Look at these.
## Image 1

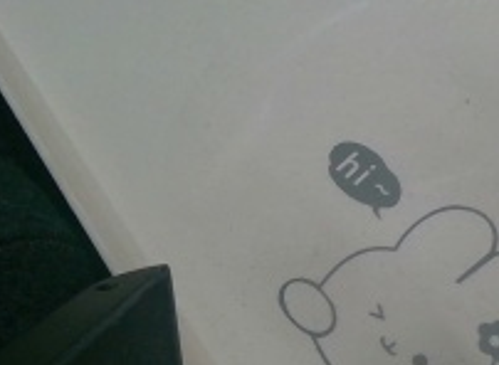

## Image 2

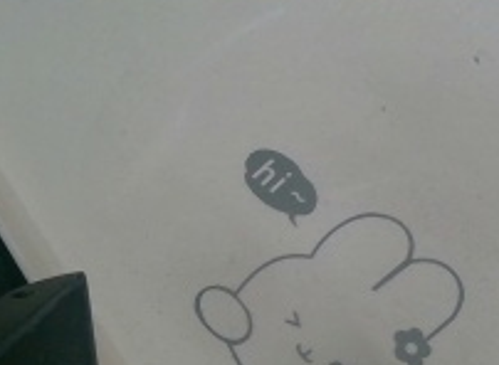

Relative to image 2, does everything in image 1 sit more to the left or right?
right

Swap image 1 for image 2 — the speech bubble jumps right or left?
left

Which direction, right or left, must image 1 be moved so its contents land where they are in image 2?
left

